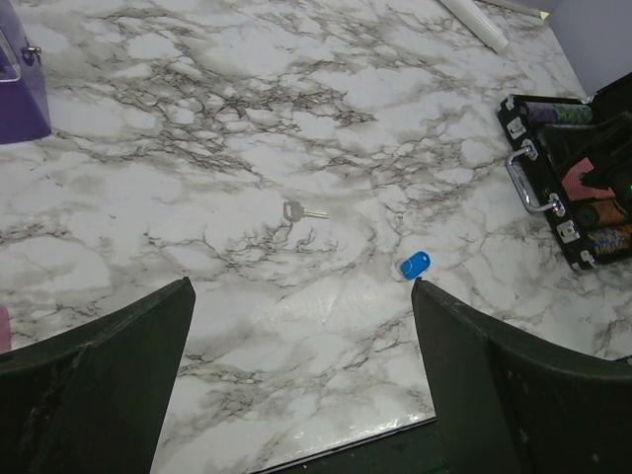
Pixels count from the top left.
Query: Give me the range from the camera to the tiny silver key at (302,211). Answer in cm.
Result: 43.5 cm.
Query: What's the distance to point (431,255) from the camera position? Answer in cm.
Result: 48.0 cm.
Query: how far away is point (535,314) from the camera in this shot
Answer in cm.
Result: 50.9 cm.
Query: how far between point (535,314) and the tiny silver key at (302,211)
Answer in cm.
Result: 34.1 cm.
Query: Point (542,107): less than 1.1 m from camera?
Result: Yes.
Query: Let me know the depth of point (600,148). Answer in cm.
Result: 48.4 cm.
